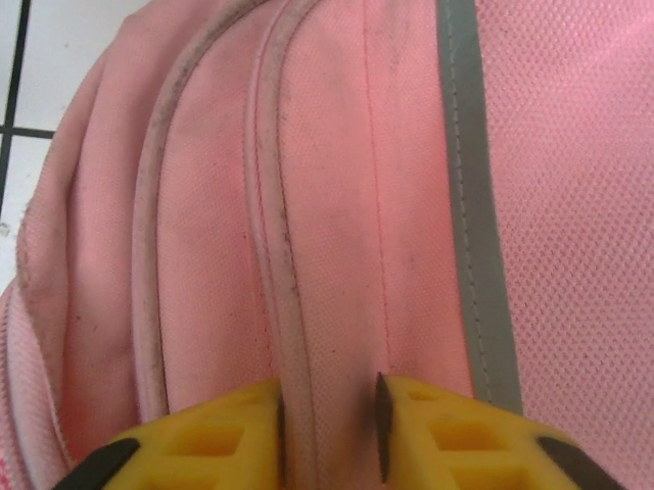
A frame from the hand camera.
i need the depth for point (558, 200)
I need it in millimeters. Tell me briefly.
The photo places point (558, 200) at a depth of 88 millimetres.
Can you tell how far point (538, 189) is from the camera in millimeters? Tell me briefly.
Point (538, 189) appears at a camera distance of 89 millimetres.
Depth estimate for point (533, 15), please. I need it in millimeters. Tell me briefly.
From the lens, point (533, 15) is about 91 millimetres away.
